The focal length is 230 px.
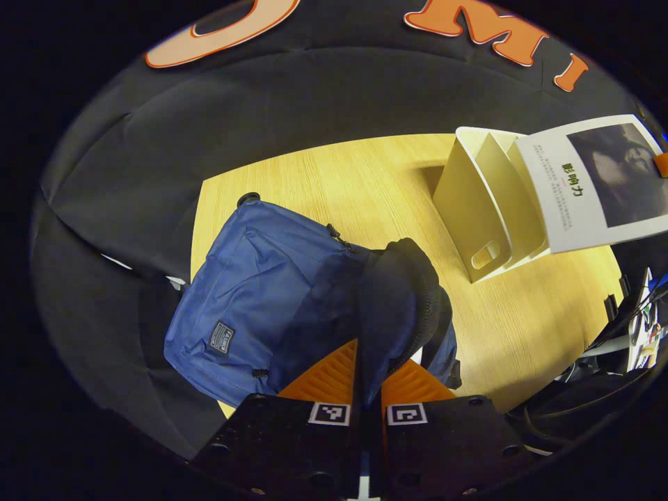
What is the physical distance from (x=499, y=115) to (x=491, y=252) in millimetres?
476

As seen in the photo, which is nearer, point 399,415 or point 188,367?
point 399,415

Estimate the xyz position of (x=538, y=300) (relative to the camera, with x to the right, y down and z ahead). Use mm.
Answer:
(416, 119, 303)

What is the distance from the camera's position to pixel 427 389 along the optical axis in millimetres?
79

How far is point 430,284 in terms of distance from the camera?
0.122 metres

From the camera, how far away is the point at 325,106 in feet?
1.254

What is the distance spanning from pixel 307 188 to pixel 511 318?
521mm

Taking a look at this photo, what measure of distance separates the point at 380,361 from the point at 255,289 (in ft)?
0.730

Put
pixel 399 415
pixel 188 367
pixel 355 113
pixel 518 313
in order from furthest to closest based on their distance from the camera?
pixel 355 113, pixel 518 313, pixel 188 367, pixel 399 415

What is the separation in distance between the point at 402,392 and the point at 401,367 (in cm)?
2.4

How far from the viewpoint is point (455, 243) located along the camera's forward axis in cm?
37.6

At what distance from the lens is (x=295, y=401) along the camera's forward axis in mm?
70

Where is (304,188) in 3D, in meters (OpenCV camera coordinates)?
(-0.067, -0.155, 0.472)

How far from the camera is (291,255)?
0.980ft

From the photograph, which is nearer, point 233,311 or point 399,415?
point 399,415

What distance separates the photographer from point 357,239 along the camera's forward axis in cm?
40.7

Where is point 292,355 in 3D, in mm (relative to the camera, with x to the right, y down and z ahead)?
(-56, 148, 249)

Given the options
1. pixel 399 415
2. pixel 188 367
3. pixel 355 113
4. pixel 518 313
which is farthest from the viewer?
pixel 355 113

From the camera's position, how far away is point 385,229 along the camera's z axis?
41.0cm

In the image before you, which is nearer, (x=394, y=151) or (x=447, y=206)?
(x=447, y=206)

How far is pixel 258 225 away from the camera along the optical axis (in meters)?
0.303

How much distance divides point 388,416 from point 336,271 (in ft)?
0.780

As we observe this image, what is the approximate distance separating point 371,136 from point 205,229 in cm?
49.2
